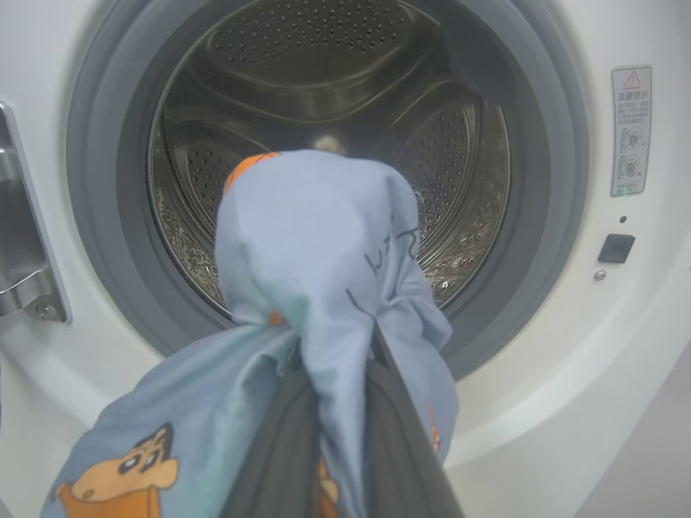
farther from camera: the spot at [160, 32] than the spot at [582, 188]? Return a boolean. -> false
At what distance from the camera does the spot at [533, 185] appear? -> about 9.6 in
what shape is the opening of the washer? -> it's round.
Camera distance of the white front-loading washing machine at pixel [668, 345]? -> about 10.7 in
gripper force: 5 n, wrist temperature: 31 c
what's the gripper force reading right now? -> the gripper force is 5 n.
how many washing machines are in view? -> there's just one washing machine.
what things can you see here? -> washing machine, blue printed cloth, gripper, warning sticker
